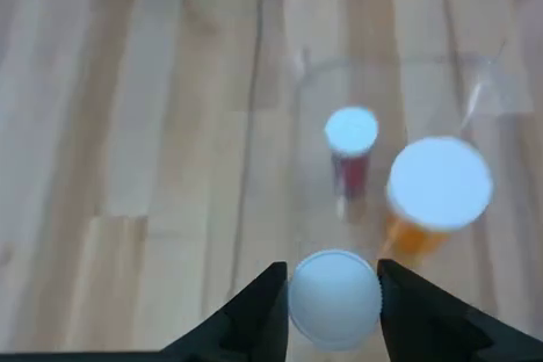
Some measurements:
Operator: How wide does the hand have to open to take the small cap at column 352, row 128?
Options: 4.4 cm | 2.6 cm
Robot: 2.6 cm
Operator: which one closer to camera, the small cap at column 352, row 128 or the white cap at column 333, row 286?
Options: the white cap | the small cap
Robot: the white cap
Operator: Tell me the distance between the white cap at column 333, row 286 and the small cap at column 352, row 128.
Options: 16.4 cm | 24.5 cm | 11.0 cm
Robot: 11.0 cm
